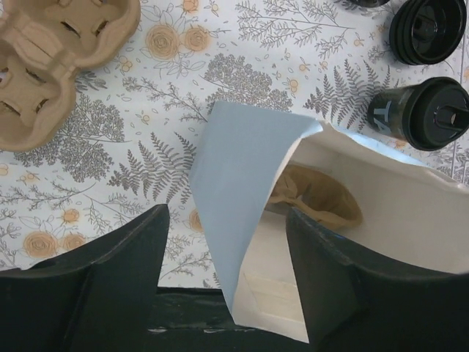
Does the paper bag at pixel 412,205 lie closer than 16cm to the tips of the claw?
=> no
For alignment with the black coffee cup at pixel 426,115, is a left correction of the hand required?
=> no
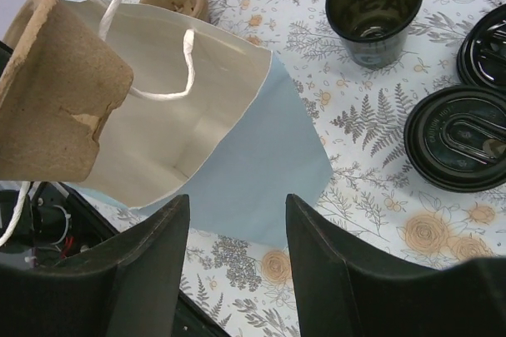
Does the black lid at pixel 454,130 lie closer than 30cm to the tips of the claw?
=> yes
